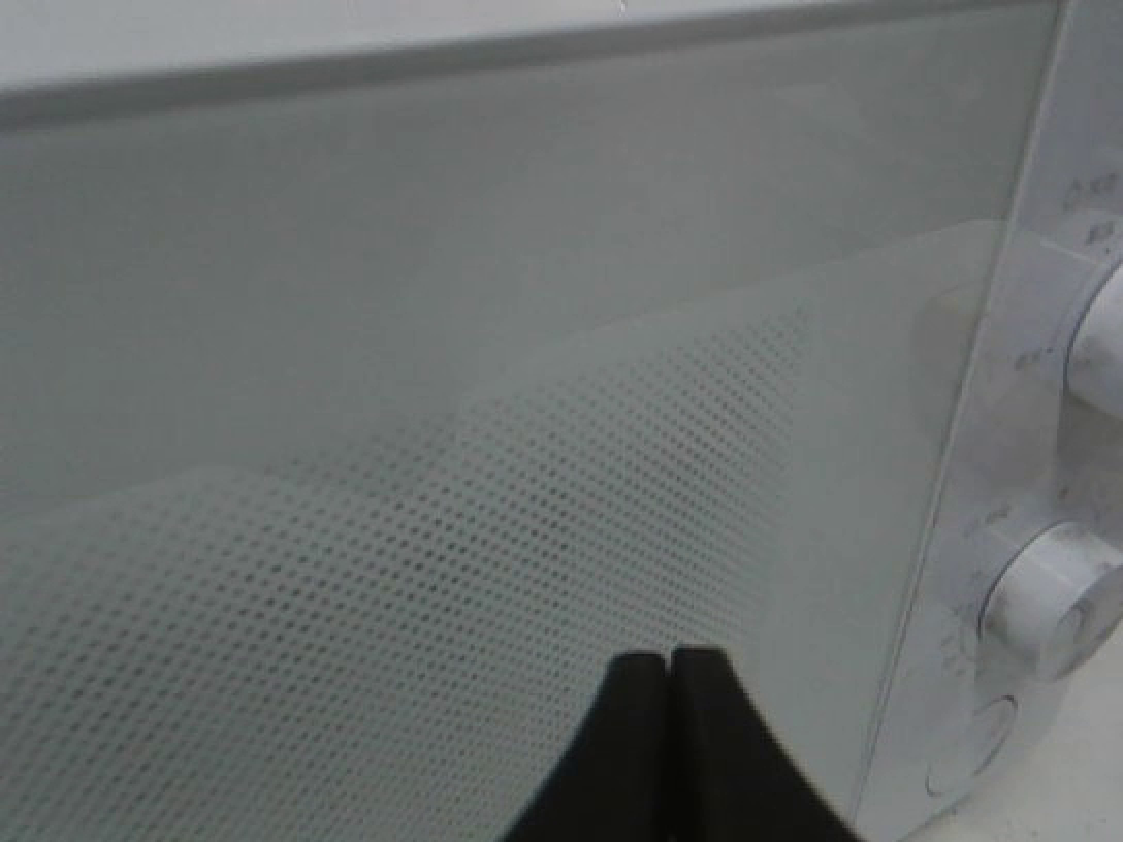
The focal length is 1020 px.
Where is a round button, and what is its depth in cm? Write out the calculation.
Position in the image: (1062, 597)
Opposite edges: (1015, 655), (1105, 544)
Size in the image = sqrt((1105 - 1015)**2 + (655 - 544)**2) = 143 px
Real size ~ 3.3 cm
Distance from the camera = focal length * real size / size in the image = 1020 * 3.3 / 143 = 23.5 cm
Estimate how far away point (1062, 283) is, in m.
0.192
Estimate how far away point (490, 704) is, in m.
0.156
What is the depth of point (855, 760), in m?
0.248
